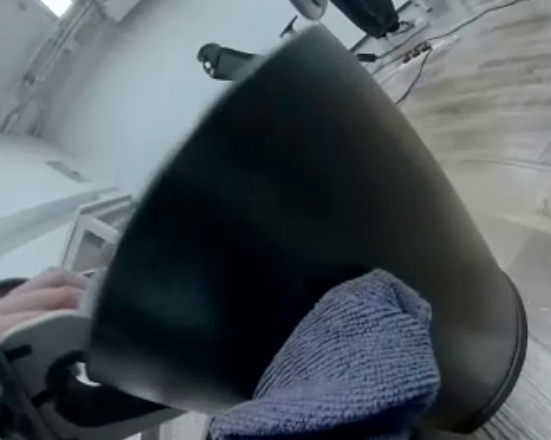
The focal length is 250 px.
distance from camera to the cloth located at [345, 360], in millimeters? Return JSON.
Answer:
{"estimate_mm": 64}
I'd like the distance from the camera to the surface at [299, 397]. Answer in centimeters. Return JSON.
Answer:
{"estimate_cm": 6.1}
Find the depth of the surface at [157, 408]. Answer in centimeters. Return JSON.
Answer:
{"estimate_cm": 13.6}
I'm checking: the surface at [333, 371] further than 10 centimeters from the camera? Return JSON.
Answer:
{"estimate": false}
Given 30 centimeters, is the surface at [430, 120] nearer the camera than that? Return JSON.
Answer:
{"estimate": false}
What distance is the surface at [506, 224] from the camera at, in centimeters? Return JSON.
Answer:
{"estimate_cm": 21.2}
